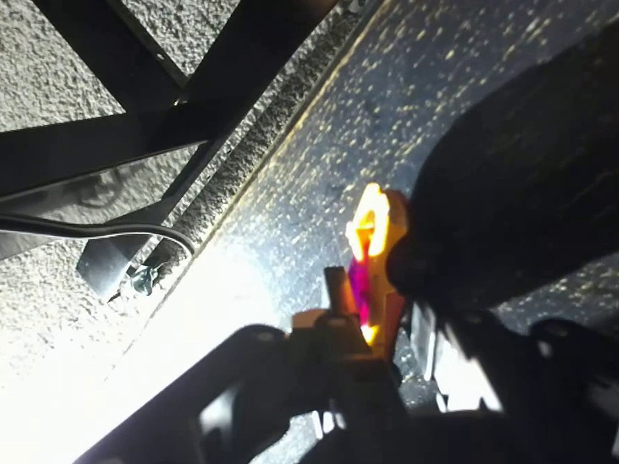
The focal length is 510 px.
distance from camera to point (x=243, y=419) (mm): 120
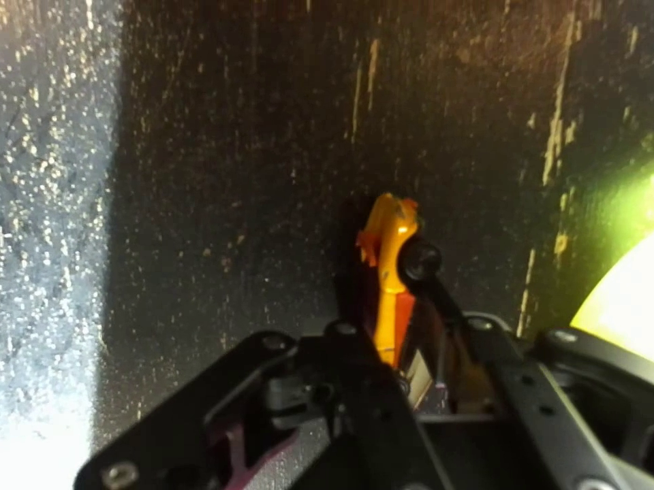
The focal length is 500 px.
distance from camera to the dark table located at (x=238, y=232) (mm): 176
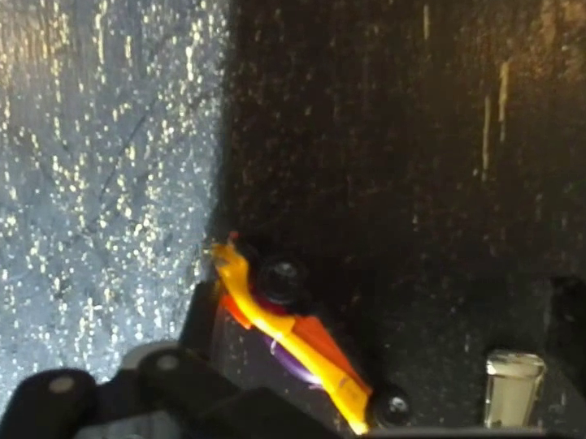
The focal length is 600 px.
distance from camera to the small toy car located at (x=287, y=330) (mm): 173
